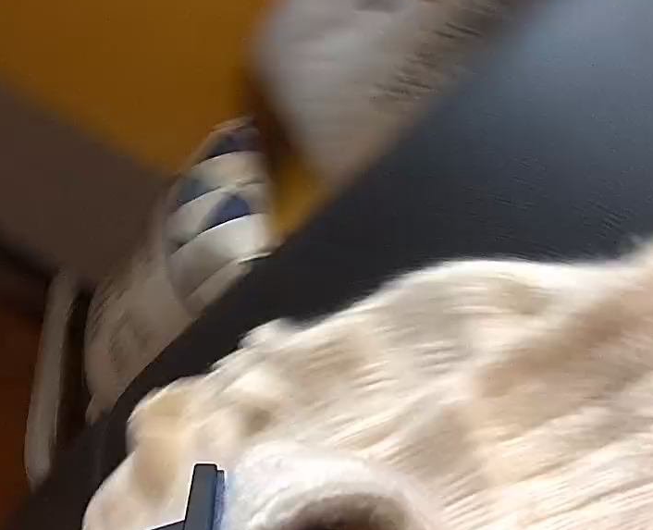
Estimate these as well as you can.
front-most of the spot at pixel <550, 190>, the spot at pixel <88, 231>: the spot at pixel <550, 190>
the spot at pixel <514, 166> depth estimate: 26 cm
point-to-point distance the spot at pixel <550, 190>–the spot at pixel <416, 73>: 33 cm
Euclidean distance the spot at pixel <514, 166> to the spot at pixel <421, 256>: 7 cm
